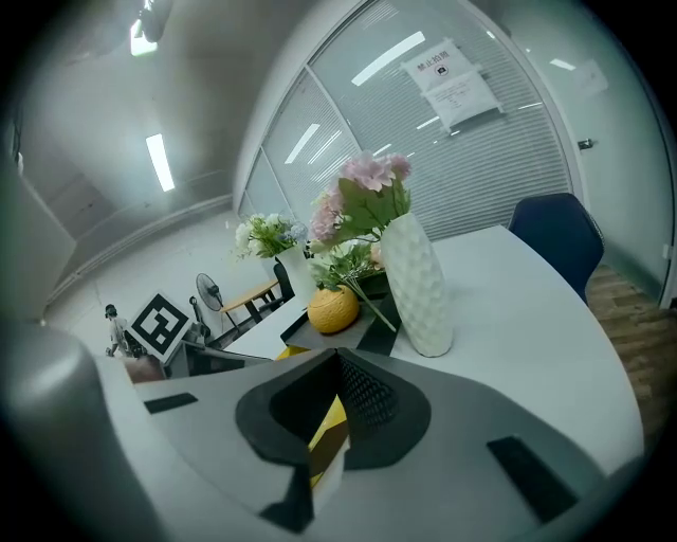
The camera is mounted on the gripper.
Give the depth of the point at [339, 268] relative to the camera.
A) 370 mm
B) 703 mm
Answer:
A
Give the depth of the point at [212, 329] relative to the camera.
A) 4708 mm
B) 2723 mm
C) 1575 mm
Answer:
B
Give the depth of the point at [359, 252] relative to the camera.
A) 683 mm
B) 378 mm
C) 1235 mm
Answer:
B
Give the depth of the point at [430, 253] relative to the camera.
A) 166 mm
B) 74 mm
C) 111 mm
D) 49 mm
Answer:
A
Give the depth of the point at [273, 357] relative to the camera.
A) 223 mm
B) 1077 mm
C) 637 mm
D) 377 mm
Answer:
D
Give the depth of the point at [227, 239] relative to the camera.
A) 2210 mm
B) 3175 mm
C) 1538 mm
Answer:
B
